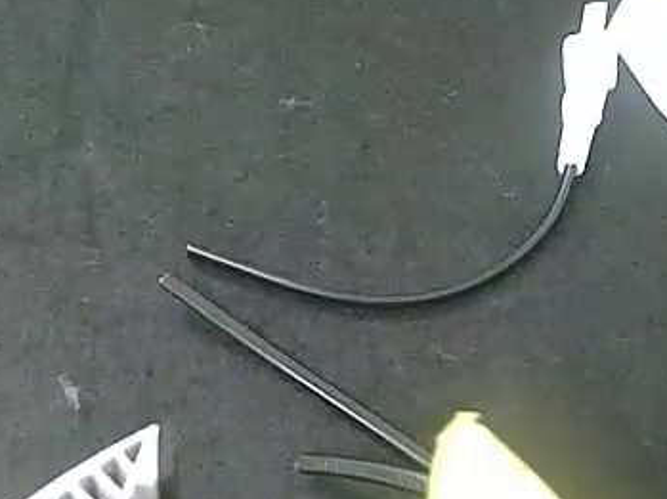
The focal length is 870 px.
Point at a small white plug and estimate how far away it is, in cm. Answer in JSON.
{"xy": [587, 54], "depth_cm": 24.2}
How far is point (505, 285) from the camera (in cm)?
23.4
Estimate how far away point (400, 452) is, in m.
0.219
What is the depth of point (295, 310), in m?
0.236
